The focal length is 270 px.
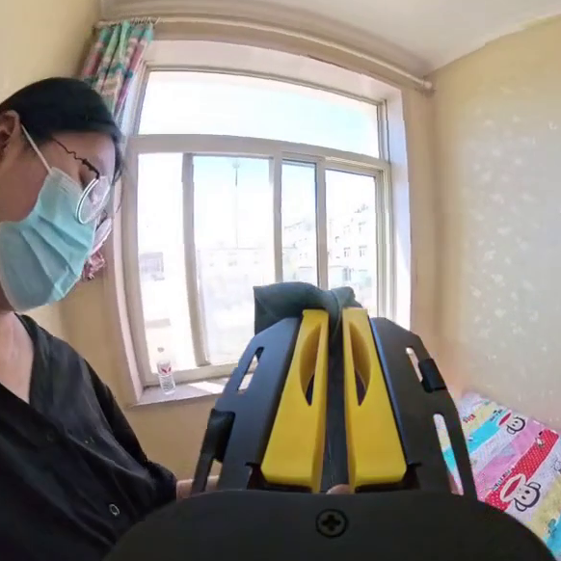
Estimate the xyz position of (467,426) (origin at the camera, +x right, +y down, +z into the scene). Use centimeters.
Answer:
(107.7, 84.6, 114.1)

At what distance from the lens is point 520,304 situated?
1.189 metres

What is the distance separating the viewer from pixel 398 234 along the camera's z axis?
1.889 m

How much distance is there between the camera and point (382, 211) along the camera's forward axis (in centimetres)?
198.2

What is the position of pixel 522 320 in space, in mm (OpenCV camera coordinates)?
(1461, 205, 1164)

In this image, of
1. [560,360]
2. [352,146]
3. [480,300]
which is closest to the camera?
[560,360]

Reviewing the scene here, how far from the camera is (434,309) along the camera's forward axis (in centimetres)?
186.1

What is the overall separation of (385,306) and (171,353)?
1.616 m

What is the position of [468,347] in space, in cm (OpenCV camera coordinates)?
(135.5, 46.4, 156.2)

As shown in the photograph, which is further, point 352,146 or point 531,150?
point 352,146

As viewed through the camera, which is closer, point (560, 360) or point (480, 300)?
point (560, 360)

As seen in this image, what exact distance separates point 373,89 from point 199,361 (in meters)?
2.398

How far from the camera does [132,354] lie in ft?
4.700

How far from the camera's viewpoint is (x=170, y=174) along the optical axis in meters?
1.567

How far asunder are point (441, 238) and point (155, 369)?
222.2cm

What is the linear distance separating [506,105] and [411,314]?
1673 millimetres

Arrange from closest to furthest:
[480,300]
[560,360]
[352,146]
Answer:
[560,360], [480,300], [352,146]

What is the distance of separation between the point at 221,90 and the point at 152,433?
222.7cm

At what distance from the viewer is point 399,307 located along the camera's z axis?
6.274 ft

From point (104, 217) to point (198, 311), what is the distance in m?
0.772

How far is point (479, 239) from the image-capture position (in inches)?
58.23

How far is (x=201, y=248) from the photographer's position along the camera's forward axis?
1.655 meters
